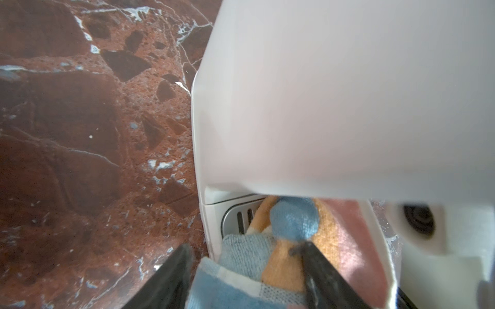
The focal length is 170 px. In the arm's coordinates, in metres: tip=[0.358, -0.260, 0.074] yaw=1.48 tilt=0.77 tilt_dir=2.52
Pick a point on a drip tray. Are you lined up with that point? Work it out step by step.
Drip tray: at (235, 216)
Spot straight below the gripper: (246, 251)
Offset right in the image ≈ 0.016 m, after correcting for the viewing angle (in raw pixels, the point is left of the landing spot)
Offset up in the image ≈ 0.009 m
Image right, in the arm's axes = (cos(yaw), sin(yaw)) = (cos(1.48), sin(1.48)) = (0.091, 0.996)
Image up, in the arm's axes = (-sin(yaw), cos(yaw)) = (-0.996, 0.091)
Move = offset right · image right + offset up · image up = 0.016 · (0.091, 0.996) + 0.009 · (-0.996, 0.091) = (-0.008, 0.017) m
Target = tip + move = (0.358, -0.260) + (-0.008, 0.017) = (0.350, -0.243) m
Distance to move = √((-0.008)² + 0.017²) = 0.019 m
Lined up (within 0.02 m)? 0.019 < 0.02, so yes
